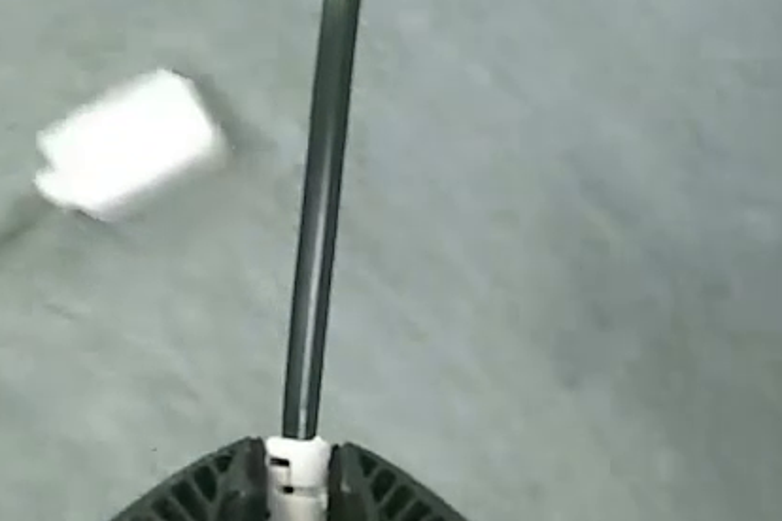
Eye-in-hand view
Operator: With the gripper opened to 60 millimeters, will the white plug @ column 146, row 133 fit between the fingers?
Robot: Yes
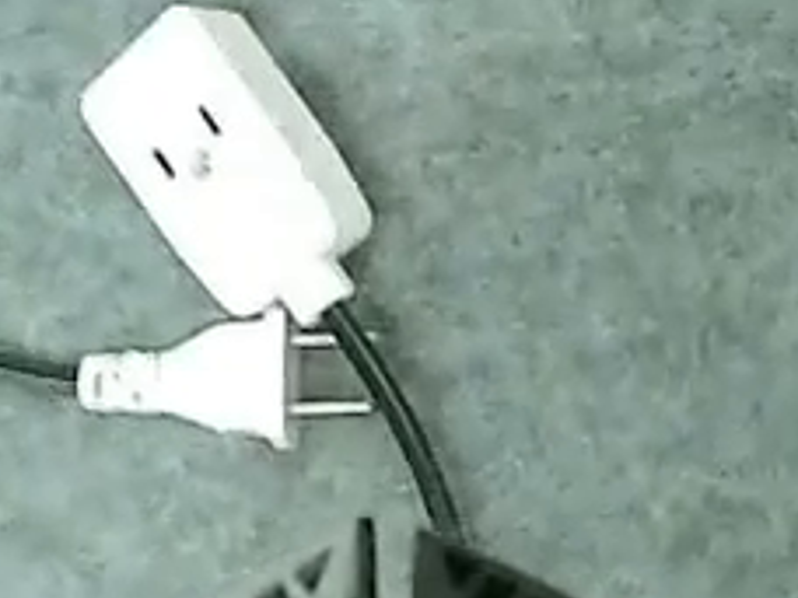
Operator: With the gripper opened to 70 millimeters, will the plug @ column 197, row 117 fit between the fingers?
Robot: Yes
